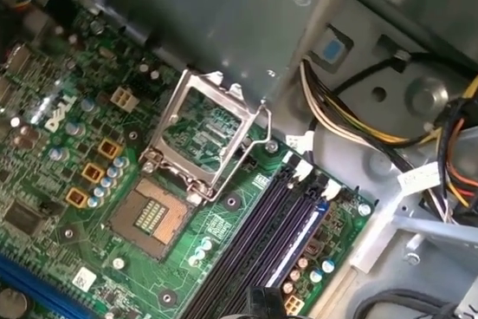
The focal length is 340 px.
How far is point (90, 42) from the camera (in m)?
0.212
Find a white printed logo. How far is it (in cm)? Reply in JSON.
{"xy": [60, 108], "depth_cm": 21.3}
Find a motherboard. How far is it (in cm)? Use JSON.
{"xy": [222, 230], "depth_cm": 21.9}
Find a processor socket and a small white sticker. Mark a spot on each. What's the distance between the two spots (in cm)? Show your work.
Processor socket: at (153, 212), depth ≈ 21.7 cm
Small white sticker: at (86, 277), depth ≈ 21.8 cm
Difference across the image ≈ 6.1 cm
Depth difference = 21.8 - 21.7 = 0.1 cm
Total distance = √(difference across the image² + depth difference²) = √(6.1² + 0.1²) = 6.1 cm
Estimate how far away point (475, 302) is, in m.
0.181
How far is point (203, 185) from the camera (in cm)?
21.2
